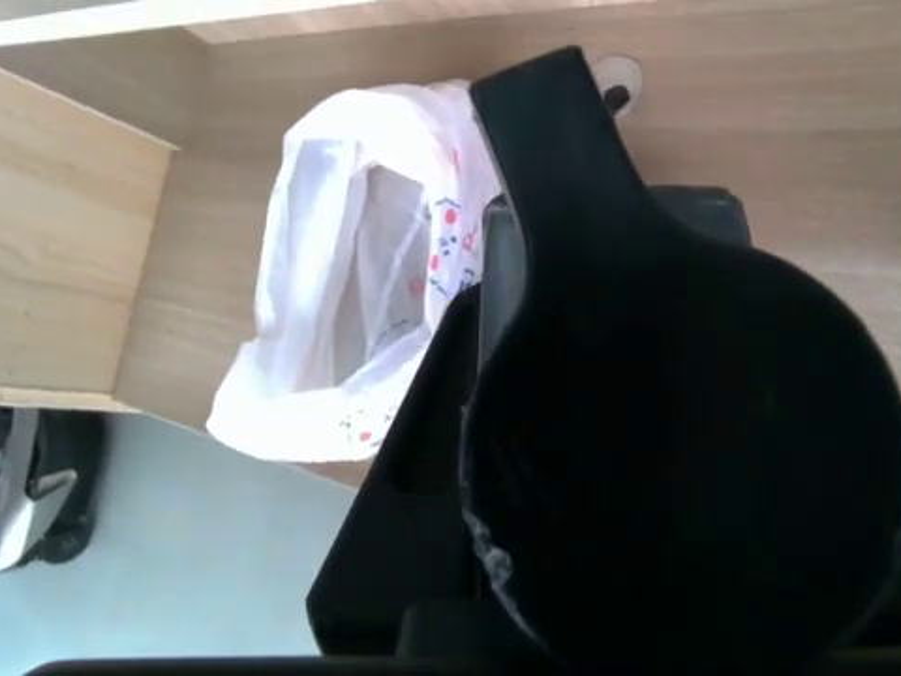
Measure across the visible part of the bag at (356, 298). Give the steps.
Actual size ≈ 32.4 cm
Endpoints: (313, 460), (414, 87)
Size in the image = √((414 - 313)² + (460 - 87)²) = 386 px
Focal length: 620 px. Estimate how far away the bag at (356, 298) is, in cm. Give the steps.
Distance from the camera = focal length × actual size / size in the image = 620 × 32.4 / 386 = 52.0 cm
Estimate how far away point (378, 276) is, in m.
0.588
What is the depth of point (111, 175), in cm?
70.8
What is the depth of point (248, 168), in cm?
72.3
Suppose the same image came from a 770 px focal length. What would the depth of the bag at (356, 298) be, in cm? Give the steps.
Distance from the camera = focal length × actual size / size in the image = 770 × 32.4 / 386 = 64.6 cm
